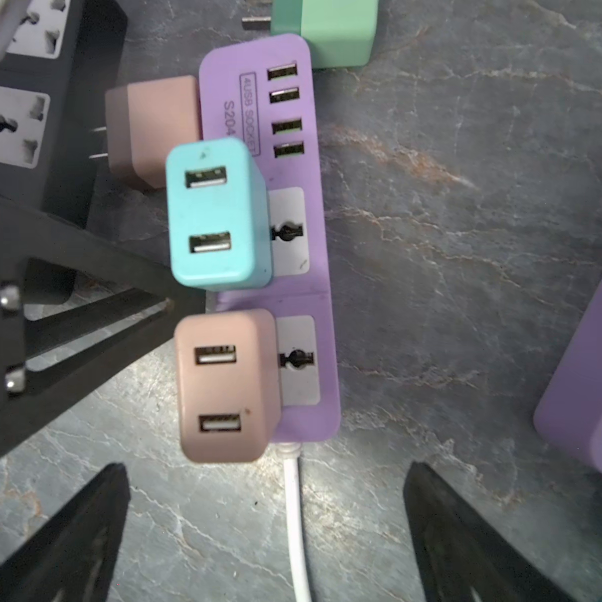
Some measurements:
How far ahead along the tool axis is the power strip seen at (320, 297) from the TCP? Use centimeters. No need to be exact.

6 cm.

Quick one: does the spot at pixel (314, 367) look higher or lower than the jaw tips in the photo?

Higher.

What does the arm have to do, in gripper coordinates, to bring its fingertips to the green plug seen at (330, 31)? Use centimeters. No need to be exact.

3 cm right; 11 cm up; 12 cm forward.

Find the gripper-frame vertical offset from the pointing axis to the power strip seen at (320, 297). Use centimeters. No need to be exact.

2 cm up.

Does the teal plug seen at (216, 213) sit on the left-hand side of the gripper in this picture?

Yes.

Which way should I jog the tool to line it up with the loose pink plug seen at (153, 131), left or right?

Left.

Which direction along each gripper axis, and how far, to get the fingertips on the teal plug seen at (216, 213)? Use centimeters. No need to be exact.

1 cm left; 6 cm up; 4 cm forward.

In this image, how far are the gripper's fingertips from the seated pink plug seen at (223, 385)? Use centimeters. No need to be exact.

3 cm.

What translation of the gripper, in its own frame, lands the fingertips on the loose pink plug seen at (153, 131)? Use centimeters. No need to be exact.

5 cm left; 8 cm up; 11 cm forward.

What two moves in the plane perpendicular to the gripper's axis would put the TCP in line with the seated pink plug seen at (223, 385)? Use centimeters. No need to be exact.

1 cm left; 2 cm up.

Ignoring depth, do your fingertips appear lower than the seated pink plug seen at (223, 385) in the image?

Yes.

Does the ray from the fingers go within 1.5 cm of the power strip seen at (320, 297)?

No.

